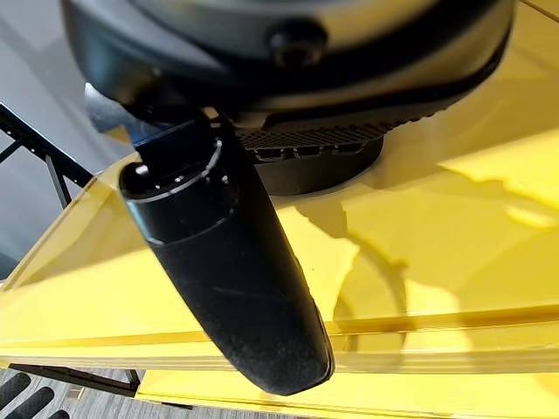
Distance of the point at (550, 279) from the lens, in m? It's roughly 0.103 metres from the lens.
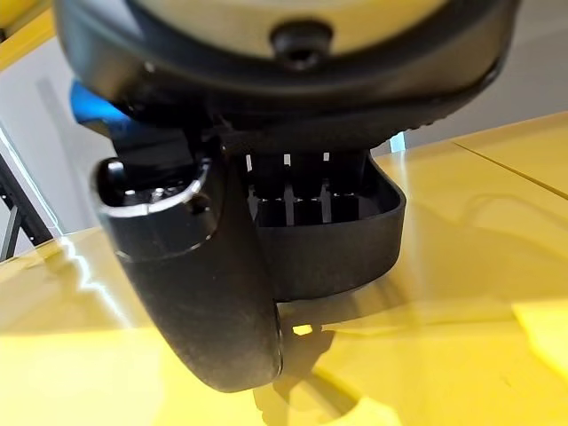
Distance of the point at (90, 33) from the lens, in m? It's roughly 0.041 metres from the lens.
